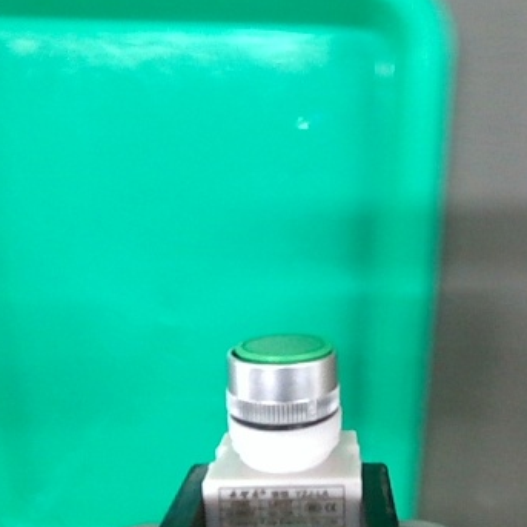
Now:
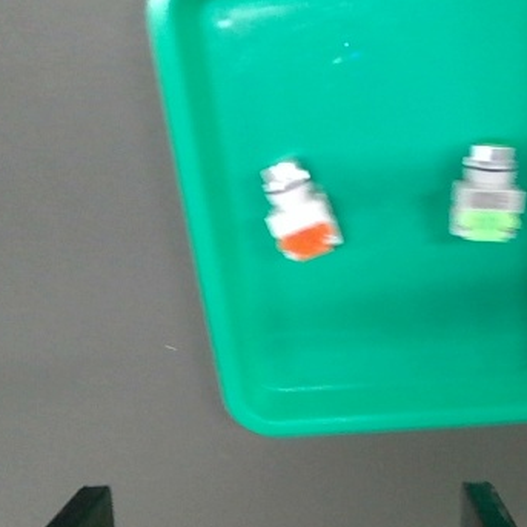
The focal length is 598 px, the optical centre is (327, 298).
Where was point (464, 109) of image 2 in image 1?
[268, 208]
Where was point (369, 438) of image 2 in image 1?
out of view
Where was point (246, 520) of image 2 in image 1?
out of view
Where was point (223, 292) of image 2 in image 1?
out of view
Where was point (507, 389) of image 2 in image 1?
out of view
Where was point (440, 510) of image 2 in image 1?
out of view
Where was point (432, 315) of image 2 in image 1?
hidden
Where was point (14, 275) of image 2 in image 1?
out of view
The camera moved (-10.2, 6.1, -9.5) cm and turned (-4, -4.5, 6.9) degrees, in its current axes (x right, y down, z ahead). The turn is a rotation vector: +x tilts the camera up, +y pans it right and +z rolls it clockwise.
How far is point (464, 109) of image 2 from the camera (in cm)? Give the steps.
Match in image 1: (268, 208)
Lens distortion: small
Corrected for the turn = (268, 208) rotated by (4, 4.5, -6.9) degrees = (302, 170)
Disparity in x = 302 - 464 = -162 px
Pixels from centre = 302 - 327 = -25 px
Depth = (focal length * move right - pixels from centre * move ahead) / disparity = (598 * (-10.2) - (-25) * (-9.5)) / (-162) = (-6099.6 - 237.5) / (-162) = -6337.1 / (-162) = 39.1 cm
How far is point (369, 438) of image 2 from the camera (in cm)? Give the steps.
Match in image 1: out of view, so can't triangulate
Depth ≈ 49.3 cm
